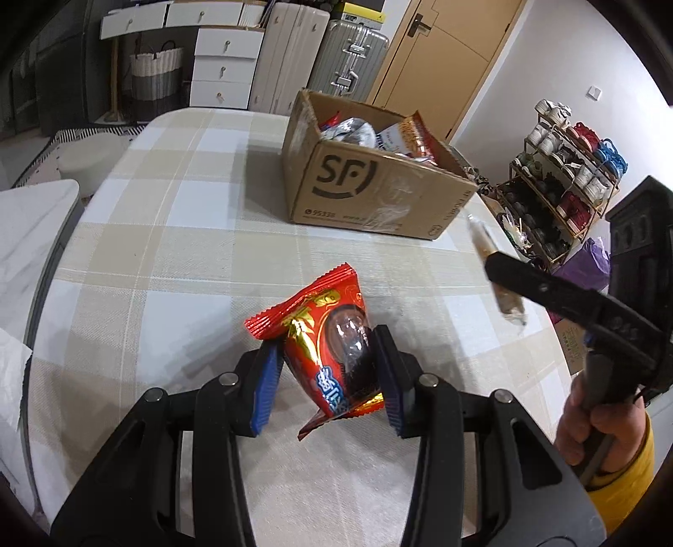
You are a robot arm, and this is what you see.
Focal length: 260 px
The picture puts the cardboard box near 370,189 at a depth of 0.285 m.
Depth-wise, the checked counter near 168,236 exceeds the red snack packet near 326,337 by 0.138 m.
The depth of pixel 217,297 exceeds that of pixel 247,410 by 0.154 m.
